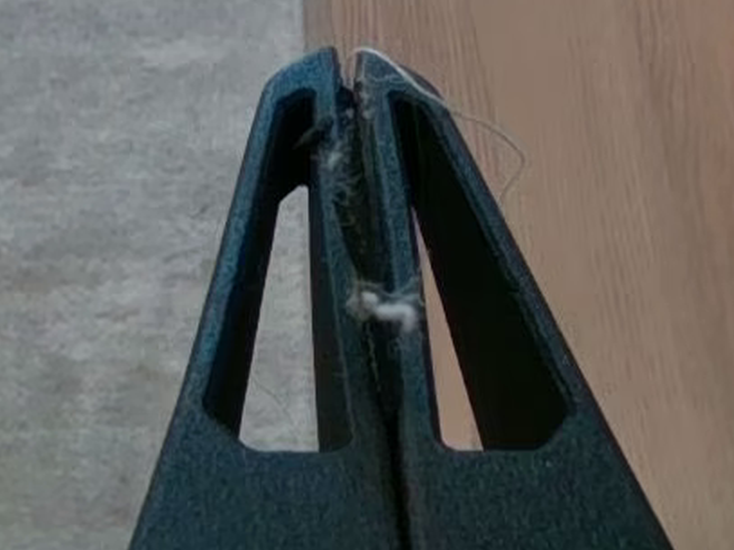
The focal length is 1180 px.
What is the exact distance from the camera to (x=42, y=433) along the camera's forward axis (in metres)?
0.746

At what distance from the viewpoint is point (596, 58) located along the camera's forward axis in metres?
0.941

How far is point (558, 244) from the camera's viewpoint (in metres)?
0.854

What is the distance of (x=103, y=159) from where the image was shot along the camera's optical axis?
0.846 metres

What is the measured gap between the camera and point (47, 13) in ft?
2.969

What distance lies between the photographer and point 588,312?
2.732 feet

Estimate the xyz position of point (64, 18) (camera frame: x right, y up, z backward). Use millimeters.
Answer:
(-245, 205, -905)

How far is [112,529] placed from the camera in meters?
0.723

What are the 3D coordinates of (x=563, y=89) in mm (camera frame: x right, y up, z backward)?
(151, 147, -924)

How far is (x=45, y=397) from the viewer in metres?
0.756

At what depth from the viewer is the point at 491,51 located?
935 mm

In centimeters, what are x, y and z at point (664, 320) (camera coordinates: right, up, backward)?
(20.1, -2.9, -83.6)
